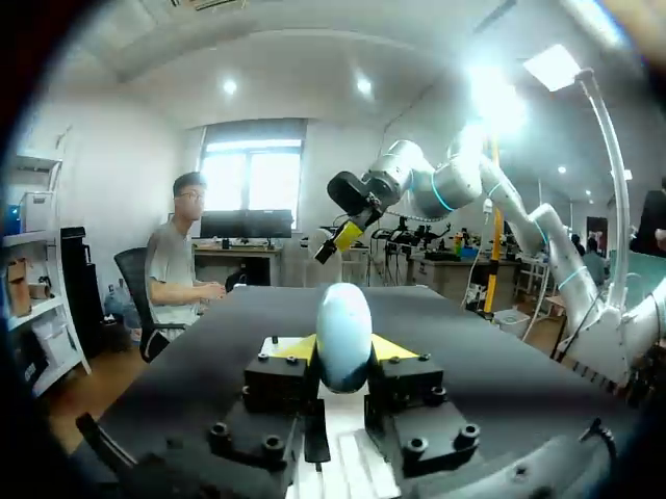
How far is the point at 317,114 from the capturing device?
8.024ft

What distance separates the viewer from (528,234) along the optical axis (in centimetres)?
52.9

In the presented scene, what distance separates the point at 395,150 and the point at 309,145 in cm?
249.5

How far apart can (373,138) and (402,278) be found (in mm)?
1907

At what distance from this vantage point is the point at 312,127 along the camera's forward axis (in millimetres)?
2559

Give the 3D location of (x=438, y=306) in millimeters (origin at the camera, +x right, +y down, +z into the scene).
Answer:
(267, 145, 559)

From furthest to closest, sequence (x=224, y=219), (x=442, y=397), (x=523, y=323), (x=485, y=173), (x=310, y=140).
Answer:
(x=310, y=140), (x=224, y=219), (x=523, y=323), (x=485, y=173), (x=442, y=397)

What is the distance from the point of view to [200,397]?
0.180m

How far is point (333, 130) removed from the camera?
102.37 inches

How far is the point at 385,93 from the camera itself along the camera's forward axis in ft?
6.507

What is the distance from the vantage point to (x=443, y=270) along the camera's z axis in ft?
5.081

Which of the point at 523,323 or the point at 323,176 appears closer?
the point at 523,323

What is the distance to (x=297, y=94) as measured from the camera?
6.482 feet

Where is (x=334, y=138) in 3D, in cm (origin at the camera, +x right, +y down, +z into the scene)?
(-10.9, -153.1, 261.9)

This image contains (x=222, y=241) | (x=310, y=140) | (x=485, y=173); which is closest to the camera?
(x=485, y=173)

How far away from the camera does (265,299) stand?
0.576 meters

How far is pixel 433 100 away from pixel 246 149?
2.487 metres

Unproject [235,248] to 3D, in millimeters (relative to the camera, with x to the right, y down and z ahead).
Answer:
(-1071, -53, 2008)

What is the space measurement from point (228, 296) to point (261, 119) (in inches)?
109.88

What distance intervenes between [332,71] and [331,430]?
2495 mm

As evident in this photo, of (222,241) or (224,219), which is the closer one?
(222,241)

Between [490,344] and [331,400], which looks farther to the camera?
[490,344]

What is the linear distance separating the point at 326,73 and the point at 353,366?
2.467m
